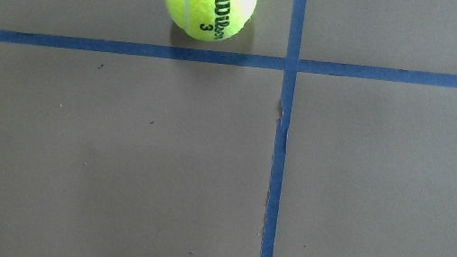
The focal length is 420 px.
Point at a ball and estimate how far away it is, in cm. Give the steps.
Pixel: (211, 4)
Opposite edges: (166, 6), (255, 6)
Span in the image = 255 − 166 = 89 px
Actual span ≈ 6.4 cm
Depth = focal length × actual span / span in the image = 420 × 6.4 / 89 = 30.2 cm
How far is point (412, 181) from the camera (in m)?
0.34
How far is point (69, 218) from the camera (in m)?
0.36
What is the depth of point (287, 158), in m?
0.34
